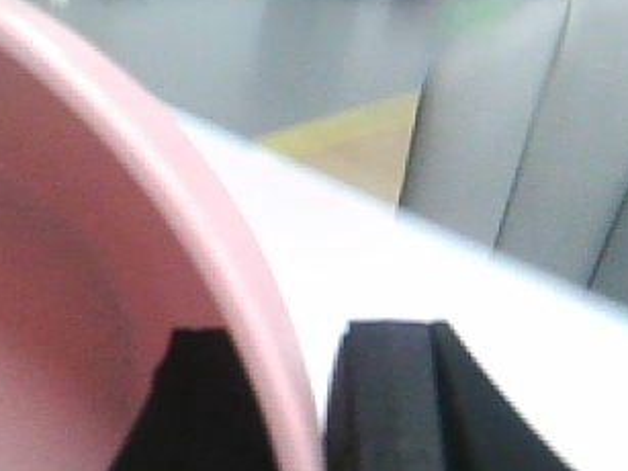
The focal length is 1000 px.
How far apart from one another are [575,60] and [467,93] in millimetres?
133

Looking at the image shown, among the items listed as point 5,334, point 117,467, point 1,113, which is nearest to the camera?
point 117,467

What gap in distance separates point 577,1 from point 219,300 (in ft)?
3.704

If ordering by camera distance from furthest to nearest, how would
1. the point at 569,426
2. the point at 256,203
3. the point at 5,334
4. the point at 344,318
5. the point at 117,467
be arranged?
the point at 256,203 → the point at 344,318 → the point at 569,426 → the point at 5,334 → the point at 117,467

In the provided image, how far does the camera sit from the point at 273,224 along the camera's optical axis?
71.0 centimetres

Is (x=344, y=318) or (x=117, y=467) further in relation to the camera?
(x=344, y=318)

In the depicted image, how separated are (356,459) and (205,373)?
1.9cm

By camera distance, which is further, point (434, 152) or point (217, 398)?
point (434, 152)

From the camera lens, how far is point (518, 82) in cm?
113.4

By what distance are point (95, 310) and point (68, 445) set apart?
0.84 inches

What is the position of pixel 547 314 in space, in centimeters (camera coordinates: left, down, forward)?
(-15.5, 5.1, 68.5)

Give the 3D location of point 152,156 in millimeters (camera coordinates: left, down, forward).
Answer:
(15, -7, 92)

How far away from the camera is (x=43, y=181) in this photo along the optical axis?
137 millimetres

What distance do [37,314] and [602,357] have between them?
0.551 meters

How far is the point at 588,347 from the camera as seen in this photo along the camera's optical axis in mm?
658

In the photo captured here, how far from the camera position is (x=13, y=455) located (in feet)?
0.505

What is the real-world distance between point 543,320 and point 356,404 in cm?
59.6

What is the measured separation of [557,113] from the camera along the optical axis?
1149mm

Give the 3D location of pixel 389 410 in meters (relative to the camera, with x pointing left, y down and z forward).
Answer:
(-0.007, 0.017, 0.101)

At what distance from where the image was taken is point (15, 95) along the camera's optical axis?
0.124 meters

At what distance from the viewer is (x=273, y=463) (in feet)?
0.303

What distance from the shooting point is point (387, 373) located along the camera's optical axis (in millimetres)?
106
